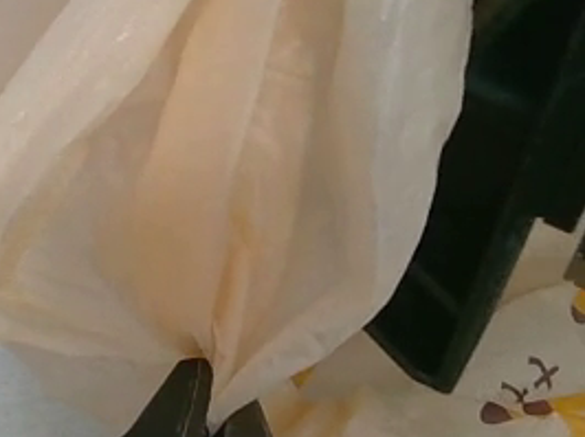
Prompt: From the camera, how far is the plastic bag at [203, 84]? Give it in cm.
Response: 14.7cm

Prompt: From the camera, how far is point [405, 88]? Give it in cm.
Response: 14.2cm

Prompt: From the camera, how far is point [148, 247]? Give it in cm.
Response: 15.2cm

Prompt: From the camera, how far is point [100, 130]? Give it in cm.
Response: 15.1cm

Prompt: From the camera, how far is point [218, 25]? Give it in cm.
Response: 14.7cm

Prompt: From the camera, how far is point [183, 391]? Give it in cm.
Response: 12.4cm

